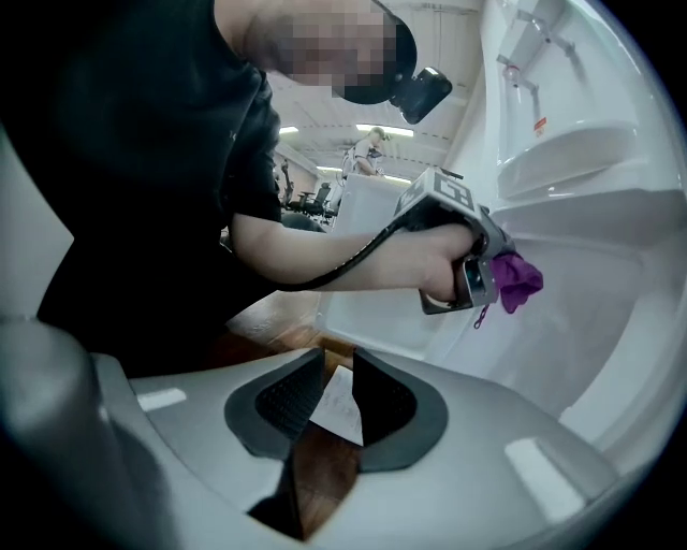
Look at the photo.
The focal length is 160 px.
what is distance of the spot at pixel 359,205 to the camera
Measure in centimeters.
Roughly 28.6 cm

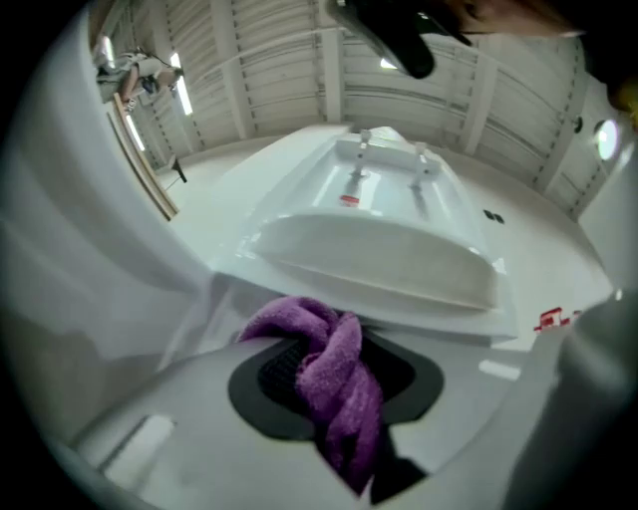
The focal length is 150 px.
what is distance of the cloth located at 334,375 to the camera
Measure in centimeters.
Roughly 7.1 cm

